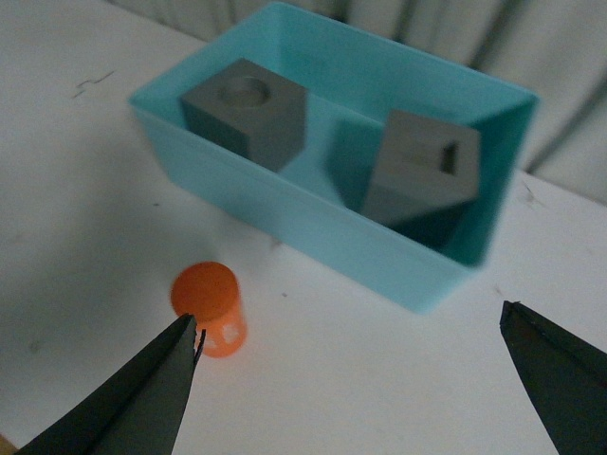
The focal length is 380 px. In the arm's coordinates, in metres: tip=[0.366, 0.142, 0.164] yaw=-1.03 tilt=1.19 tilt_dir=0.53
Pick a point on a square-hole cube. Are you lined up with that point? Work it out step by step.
Square-hole cube: at (248, 109)
Where the gripper would land if it went straight down: (295, 450)
Offset right in the image: about -0.057 m
Offset up in the image: about 0.263 m
Image right, in the arm's axes = (cos(yaw), sin(yaw)) = (cos(-1.03), sin(-1.03)) = (0.515, -0.857)
Image up, in the arm's axes = (-sin(yaw), cos(yaw)) = (0.857, 0.515)
Move = offset right * image right + offset up * image up = -0.057 * (0.515, -0.857) + 0.263 * (0.857, 0.515) = (0.196, 0.184) m
Target = tip + move = (0.366, 0.142) + (0.196, 0.184) = (0.562, 0.326) m
Length of the move = sqrt(0.196^2 + 0.184^2) = 0.269 m
Lined up (within 0.02 m)? 0.269 >= 0.02, so no
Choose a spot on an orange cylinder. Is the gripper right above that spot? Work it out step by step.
Orange cylinder: at (205, 291)
Where the gripper would land if it went straight down: (295, 450)
Offset right in the image: about -0.067 m
Offset up in the image: about 0.080 m
Image right, in the arm's axes = (cos(yaw), sin(yaw)) = (cos(-1.03), sin(-1.03)) = (0.515, -0.857)
Image up, in the arm's axes = (-sin(yaw), cos(yaw)) = (0.857, 0.515)
Move = offset right * image right + offset up * image up = -0.067 * (0.515, -0.857) + 0.080 * (0.857, 0.515) = (0.034, 0.099) m
Target = tip + move = (0.366, 0.142) + (0.034, 0.099) = (0.400, 0.241) m
Length of the move = sqrt(0.034^2 + 0.099^2) = 0.105 m
Lined up (within 0.02 m)? 0.105 >= 0.02, so no
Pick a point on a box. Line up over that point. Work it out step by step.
Box: at (358, 75)
Where the gripper would land if it went straight down: (295, 450)
Offset right in the image: about 0.061 m
Offset up in the image: about 0.377 m
Image right, in the arm's axes = (cos(yaw), sin(yaw)) = (cos(-1.03), sin(-1.03)) = (0.515, -0.857)
Image up, in the arm's axes = (-sin(yaw), cos(yaw)) = (0.857, 0.515)
Move = offset right * image right + offset up * image up = 0.061 * (0.515, -0.857) + 0.377 * (0.857, 0.515) = (0.355, 0.142) m
Target = tip + move = (0.366, 0.142) + (0.355, 0.142) = (0.721, 0.284) m
Length of the move = sqrt(0.355^2 + 0.142^2) = 0.382 m
Already lined up (within 0.02 m)? 0.382 >= 0.02, so no
